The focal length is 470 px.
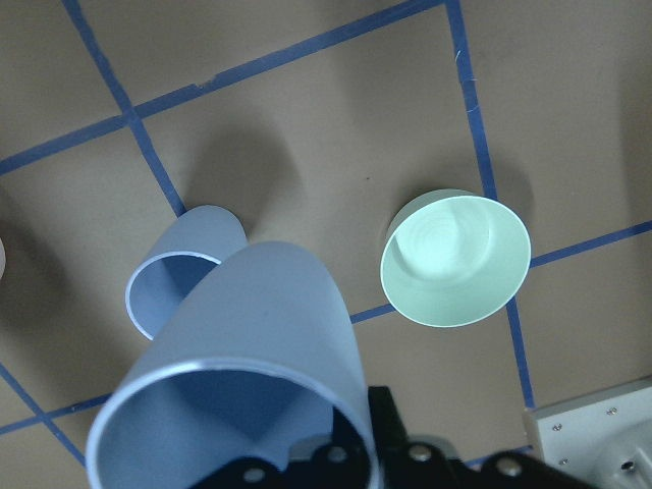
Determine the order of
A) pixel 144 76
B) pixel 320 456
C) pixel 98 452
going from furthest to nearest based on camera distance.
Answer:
pixel 144 76 → pixel 98 452 → pixel 320 456

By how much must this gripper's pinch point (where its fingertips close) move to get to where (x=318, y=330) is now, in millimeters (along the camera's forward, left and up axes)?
(-6, 15, 31)

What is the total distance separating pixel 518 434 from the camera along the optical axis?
1.748 feet

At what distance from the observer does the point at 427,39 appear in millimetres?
336

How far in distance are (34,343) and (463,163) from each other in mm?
421

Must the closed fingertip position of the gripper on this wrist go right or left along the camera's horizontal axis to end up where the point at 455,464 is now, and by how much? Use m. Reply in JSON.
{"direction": "right", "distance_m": 0.019}

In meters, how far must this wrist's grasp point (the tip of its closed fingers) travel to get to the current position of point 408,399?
0.363

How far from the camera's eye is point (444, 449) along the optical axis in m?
0.121

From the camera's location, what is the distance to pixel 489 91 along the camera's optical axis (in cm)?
35.5

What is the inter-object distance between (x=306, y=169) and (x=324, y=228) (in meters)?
0.055

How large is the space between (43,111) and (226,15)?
0.154 m

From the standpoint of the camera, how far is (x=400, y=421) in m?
0.133

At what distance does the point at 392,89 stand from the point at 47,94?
25.1 centimetres

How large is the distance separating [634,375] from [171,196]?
502 millimetres

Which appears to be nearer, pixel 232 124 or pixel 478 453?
pixel 232 124

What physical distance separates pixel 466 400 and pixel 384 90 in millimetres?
339

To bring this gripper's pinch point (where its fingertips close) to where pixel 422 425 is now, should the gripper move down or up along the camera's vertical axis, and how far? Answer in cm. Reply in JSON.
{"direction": "down", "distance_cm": 14.2}

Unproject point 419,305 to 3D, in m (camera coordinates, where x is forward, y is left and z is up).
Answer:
(0.406, -0.075, -0.055)

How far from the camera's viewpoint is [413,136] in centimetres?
36.7

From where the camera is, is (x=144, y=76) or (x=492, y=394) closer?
(x=144, y=76)

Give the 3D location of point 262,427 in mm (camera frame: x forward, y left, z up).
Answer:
(193, 29, -76)

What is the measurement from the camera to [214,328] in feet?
0.451

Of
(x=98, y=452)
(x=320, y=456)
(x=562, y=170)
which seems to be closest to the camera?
(x=320, y=456)

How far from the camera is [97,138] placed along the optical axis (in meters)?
0.356

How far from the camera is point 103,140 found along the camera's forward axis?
1.169 feet

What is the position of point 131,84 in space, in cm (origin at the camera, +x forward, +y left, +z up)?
(33.9, 14.4, 11.4)

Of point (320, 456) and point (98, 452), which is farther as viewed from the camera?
point (98, 452)
